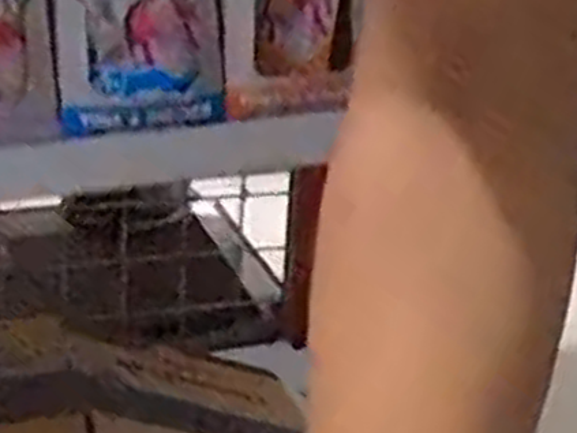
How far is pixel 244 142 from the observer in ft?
1.962

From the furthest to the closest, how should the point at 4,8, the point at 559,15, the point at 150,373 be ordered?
the point at 150,373
the point at 4,8
the point at 559,15

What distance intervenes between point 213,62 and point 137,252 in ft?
1.441

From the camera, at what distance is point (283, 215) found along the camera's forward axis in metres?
1.013

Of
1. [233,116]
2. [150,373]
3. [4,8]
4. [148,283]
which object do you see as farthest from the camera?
[148,283]

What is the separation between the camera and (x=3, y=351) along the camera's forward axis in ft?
2.533

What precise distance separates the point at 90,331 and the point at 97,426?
0.456ft

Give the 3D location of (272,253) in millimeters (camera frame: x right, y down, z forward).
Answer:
(-15, 34, 1008)

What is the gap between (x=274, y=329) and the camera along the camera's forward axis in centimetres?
98.1

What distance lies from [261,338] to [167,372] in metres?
0.139

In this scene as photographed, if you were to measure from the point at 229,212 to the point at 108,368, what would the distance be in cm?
22.8

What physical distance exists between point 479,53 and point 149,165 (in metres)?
0.301

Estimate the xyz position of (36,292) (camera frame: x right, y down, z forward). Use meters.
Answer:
(-0.212, 0.064, 0.904)

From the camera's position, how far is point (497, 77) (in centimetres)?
30.4

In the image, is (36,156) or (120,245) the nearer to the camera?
(36,156)

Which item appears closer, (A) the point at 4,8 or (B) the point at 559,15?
(B) the point at 559,15

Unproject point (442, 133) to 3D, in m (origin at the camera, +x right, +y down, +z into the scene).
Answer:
(0.043, -0.023, 0.304)

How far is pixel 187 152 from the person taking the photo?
0.584 m

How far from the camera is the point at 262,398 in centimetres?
87.1

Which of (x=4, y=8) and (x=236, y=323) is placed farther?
(x=236, y=323)

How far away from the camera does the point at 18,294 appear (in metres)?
0.910

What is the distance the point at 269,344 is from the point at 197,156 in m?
0.397

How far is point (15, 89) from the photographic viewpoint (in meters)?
0.542
